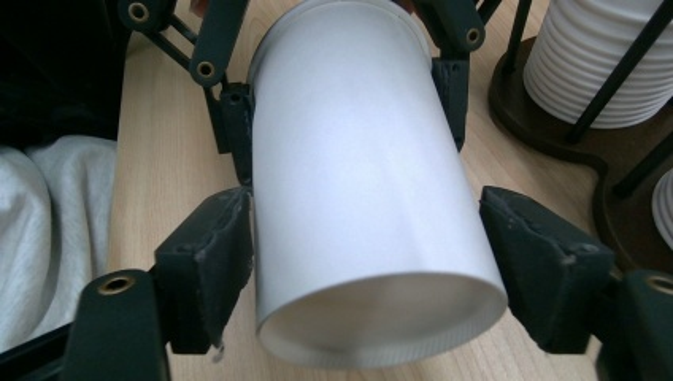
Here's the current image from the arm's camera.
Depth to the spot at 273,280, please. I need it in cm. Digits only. 6.9
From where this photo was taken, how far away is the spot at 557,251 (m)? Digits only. 0.065
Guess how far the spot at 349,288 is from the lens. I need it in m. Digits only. 0.063
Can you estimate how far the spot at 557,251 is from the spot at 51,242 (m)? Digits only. 0.260
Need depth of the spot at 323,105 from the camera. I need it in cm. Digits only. 8.1
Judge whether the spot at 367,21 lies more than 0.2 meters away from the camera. no
